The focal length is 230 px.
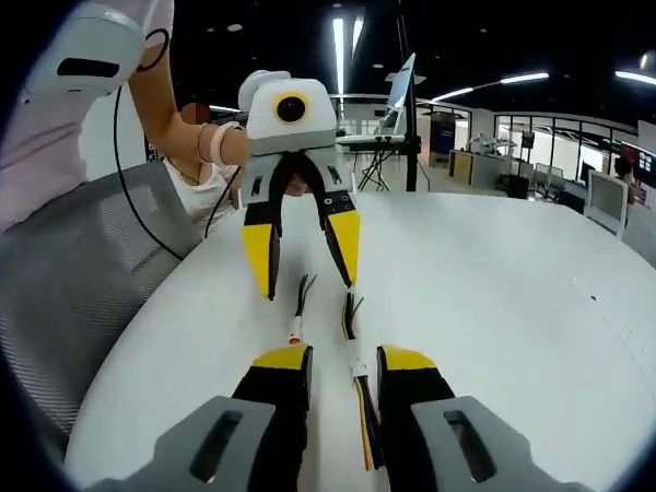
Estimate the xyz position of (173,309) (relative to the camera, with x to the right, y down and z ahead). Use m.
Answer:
(-0.176, 0.072, 0.212)

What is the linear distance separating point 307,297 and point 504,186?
221.28 inches

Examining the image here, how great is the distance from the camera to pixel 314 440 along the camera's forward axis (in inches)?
4.09

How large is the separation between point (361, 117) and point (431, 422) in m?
6.592

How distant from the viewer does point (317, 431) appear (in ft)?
0.360

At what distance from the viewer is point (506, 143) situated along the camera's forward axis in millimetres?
3904

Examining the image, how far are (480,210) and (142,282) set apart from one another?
684 mm

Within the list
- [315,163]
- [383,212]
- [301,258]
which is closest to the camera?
[315,163]

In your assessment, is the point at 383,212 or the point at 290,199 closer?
the point at 383,212

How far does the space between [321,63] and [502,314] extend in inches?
217.26

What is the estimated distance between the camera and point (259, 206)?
162 millimetres

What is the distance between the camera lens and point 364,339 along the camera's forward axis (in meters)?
0.180

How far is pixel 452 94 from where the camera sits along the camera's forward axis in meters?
4.777

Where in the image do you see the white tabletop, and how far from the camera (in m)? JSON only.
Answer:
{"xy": [506, 285], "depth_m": 0.218}

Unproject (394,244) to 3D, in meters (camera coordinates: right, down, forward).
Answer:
(0.098, -0.002, 0.334)

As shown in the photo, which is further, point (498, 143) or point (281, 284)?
point (498, 143)

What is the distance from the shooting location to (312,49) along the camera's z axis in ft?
10.607

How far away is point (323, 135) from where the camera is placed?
184 mm
